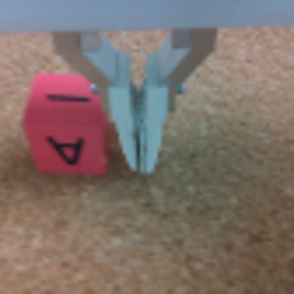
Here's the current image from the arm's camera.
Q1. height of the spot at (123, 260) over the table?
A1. Around 0 mm.

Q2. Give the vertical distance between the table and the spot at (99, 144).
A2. Around 25 mm.

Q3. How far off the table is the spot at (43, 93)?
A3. Around 37 mm.

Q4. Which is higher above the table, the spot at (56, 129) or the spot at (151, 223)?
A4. The spot at (56, 129).

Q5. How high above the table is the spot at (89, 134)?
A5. Around 31 mm.

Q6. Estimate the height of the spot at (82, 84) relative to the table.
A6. Around 37 mm.

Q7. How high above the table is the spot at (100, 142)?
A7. Around 25 mm.

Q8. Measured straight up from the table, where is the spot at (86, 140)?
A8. Around 27 mm.

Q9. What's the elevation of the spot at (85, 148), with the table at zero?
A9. Around 21 mm.

